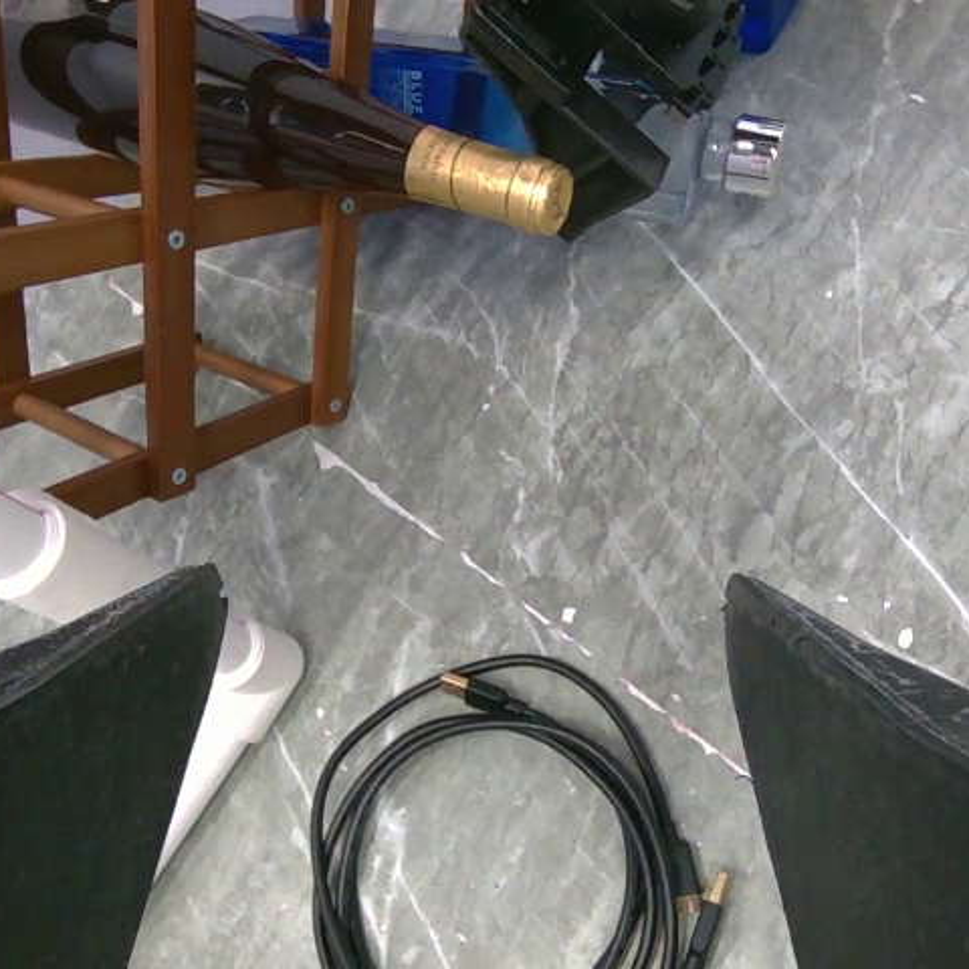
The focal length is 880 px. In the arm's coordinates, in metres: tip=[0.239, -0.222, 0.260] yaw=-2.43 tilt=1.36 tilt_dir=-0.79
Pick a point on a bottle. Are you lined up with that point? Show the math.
Bottle: pixel (303, 132)
Going straight down, the gripper lands at: (654, 788)
Offset right in the image ≈ -0.110 m
Offset up in the image ≈ 0.243 m
Image right, in the arm's axes = (cos(yaw), sin(yaw)) = (cos(-2.43), sin(-2.43)) = (-0.757, -0.653)
Image up, in the arm's axes = (-sin(yaw), cos(yaw)) = (0.653, -0.757)
Move = offset right × image right + offset up × image up = -0.110 × (-0.757, -0.653) + 0.243 × (0.653, -0.757) = (0.242, -0.112) m
New position = tip + move = (0.239, -0.222) + (0.242, -0.112) = (0.481, -0.334) m
Length of the move = √(0.242² + (-0.112)²) = 0.267 m
Lined up (within 0.02 m)? 0.267 ≥ 0.02, so no
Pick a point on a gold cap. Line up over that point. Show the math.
Gold cap: pixel (505, 186)
Going straight down, the gripper lands at: (654, 788)
Offset right in the image ≈ -0.027 m
Offset up in the image ≈ 0.206 m
Image right, in the arm's axes = (cos(yaw), sin(yaw)) = (cos(-2.43), sin(-2.43)) = (-0.757, -0.653)
Image up, in the arm's axes = (-sin(yaw), cos(yaw)) = (0.653, -0.757)
Move = offset right × image right + offset up × image up = -0.027 × (-0.757, -0.653) + 0.206 × (0.653, -0.757) = (0.155, -0.138) m
New position = tip + move = (0.239, -0.222) + (0.155, -0.138) = (0.394, -0.360) m
Length of the move = √(0.155² + (-0.138)²) = 0.208 m
Already lined up (within 0.02 m)? 0.208 ≥ 0.02, so no
